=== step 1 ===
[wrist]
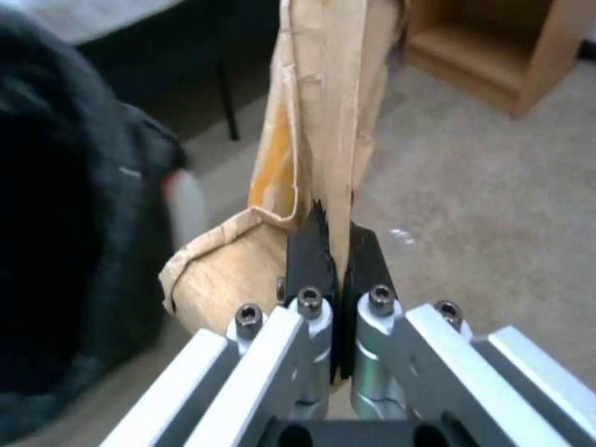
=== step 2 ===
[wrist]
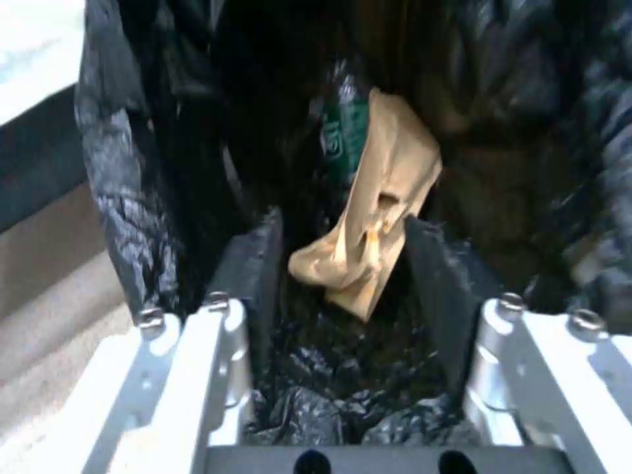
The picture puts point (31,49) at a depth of 14.4 inches.
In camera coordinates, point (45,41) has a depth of 14.5 inches.
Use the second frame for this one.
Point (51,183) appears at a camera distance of 19.0 inches.
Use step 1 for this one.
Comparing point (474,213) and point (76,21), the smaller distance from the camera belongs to point (76,21).
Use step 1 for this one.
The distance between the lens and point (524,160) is 29.8 inches.
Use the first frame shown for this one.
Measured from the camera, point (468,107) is 35.4 inches away.
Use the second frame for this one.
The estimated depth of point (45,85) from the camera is 15.4 inches.
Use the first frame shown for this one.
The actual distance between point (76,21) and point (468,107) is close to 38.2 inches.
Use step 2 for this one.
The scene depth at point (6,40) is 13.7 inches.
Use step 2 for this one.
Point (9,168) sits 17.5 inches from the camera.
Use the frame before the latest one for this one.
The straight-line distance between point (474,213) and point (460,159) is 5.9 inches.
